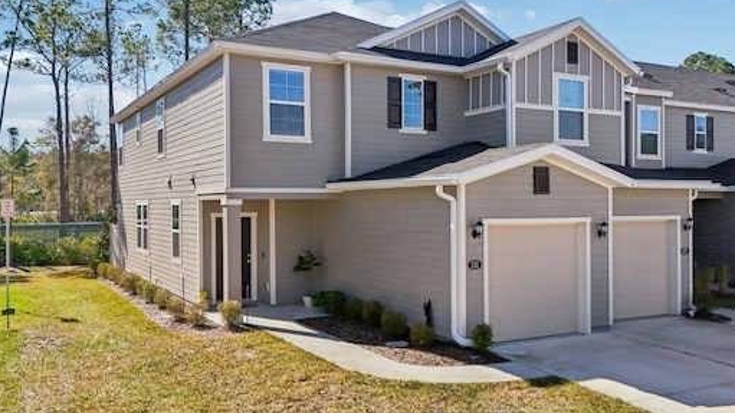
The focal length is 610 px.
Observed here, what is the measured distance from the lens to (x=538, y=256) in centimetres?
1072

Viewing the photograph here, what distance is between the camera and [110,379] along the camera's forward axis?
8393mm

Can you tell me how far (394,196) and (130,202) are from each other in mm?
12743

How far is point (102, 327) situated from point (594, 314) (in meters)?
9.51

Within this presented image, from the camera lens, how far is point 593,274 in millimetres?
11154

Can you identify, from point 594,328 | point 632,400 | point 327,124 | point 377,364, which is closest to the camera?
point 632,400

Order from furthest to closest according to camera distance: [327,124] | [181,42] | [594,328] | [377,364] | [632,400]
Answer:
[181,42] → [327,124] → [594,328] → [377,364] → [632,400]

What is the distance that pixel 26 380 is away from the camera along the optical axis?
842cm

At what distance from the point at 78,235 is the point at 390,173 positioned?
1978 cm

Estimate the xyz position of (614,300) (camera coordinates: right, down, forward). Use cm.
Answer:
(497, 188, 1196)

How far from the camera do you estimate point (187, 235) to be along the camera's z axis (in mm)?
14787

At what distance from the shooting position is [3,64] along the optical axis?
31926 millimetres

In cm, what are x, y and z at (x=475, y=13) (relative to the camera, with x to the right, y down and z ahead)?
(271, -483, 1506)

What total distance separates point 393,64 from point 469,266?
5.61 metres

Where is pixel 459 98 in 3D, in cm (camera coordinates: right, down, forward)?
(224, -261, 1460)

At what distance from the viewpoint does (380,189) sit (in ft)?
38.9

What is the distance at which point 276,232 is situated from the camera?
1426 centimetres

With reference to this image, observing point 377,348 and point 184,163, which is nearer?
point 377,348

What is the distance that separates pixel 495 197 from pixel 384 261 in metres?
2.75

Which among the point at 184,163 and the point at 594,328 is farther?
the point at 184,163

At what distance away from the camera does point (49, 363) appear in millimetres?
9339

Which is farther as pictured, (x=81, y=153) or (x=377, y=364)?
(x=81, y=153)

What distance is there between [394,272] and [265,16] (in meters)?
26.0
